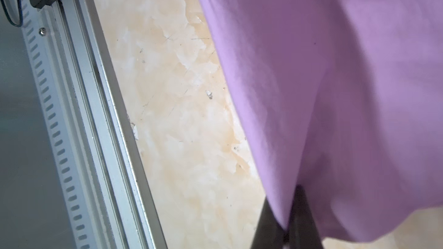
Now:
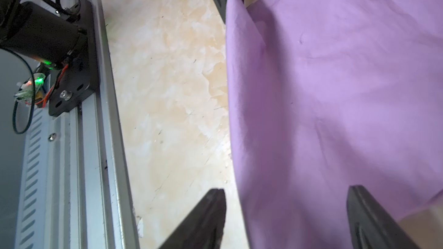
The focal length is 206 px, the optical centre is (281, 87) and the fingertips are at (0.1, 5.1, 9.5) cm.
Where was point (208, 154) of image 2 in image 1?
[187, 86]
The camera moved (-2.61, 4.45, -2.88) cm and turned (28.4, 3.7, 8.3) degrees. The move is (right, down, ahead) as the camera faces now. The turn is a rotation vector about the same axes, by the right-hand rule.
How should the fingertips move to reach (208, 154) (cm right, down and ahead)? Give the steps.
Same point in image 1: (187, 86)
Lens distortion: small
Corrected for the turn = (187, 86) rotated by (-28.4, -3.7, -8.3) degrees = (163, 218)
Shift in y = 218 - 154 = 64 px
Pixels from centre = 218 - 87 = 131 px
Depth = (focal length * move down - pixels from centre * move ahead) / shift = (206 * 4.45 - 131 * (-2.88)) / 64 = (916.7 - (-377.28)) / 64 = 1293.98 / 64 = 20.2 cm
Right of the camera ~ -7.2 cm
Down from the camera ~ 6.1 cm
Offset = (right, down, depth) - fingertips = (-7.2, 6.1, 20.2) - (0.1, 5.1, 9.5) = (-7.3, 1.0, 10.7) cm
Between the fingers? no
